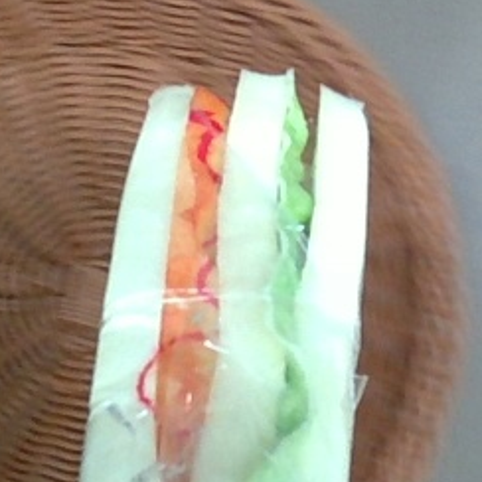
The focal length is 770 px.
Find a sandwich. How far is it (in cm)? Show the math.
Pixel: (222, 388)
Endpoints: (96, 364), (359, 395)
Span in the image = √((359 − 96)² + (395 − 364)²) = 265 px
True span ≈ 3.7 cm
Depth = focal length × true span ÷ span in the image = 770 × 3.7 ÷ 265 = 10.8 cm
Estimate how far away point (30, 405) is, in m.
0.33
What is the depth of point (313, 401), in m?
0.11
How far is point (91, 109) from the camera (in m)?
0.33
